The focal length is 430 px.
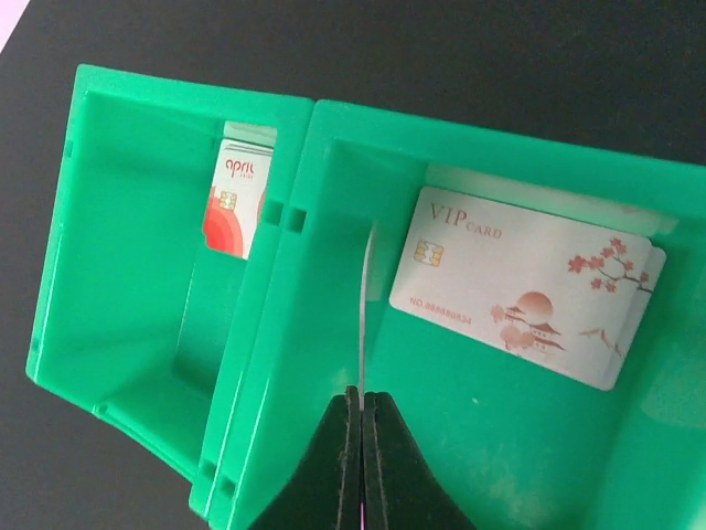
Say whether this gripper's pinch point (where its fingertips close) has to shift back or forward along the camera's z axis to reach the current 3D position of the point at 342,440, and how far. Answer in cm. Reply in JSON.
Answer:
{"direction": "back", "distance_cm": 2.3}

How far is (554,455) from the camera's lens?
0.542 ft

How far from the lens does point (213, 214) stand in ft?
0.774

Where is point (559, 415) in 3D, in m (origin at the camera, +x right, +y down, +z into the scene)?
(0.081, 0.057, 0.163)

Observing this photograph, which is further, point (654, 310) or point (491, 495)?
point (491, 495)

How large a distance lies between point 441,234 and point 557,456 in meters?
0.097

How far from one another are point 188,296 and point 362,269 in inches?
5.28

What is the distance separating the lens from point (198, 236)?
244mm

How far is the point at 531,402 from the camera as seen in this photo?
0.553 feet

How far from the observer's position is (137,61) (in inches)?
11.10

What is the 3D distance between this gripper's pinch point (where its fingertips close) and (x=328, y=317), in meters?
0.056

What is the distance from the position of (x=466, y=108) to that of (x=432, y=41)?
3.5cm

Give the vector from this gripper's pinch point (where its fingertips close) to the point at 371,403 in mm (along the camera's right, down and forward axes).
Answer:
(2, -6, -9)

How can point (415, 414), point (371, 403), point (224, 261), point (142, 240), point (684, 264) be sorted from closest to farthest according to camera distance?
point (371, 403) → point (684, 264) → point (415, 414) → point (142, 240) → point (224, 261)

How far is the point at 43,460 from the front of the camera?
33.3 centimetres

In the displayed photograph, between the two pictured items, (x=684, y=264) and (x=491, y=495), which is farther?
(x=491, y=495)

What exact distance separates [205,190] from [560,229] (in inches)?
7.09

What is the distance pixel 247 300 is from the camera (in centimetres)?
13.4

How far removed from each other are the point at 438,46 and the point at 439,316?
116 millimetres

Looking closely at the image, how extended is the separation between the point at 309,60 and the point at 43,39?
25.8cm

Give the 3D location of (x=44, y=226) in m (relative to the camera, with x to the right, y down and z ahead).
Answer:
(-0.237, -0.031, 0.333)

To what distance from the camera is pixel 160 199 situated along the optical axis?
21.9cm

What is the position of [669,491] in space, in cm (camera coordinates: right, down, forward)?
(8.0, 5.6, 10.7)

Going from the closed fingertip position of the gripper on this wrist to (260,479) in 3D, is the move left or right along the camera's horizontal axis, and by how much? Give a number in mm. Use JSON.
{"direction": "left", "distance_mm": 32}

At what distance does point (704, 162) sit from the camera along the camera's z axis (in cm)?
14.4

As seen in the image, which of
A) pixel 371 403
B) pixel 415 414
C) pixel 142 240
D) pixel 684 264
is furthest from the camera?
pixel 142 240

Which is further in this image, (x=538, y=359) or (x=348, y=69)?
(x=348, y=69)
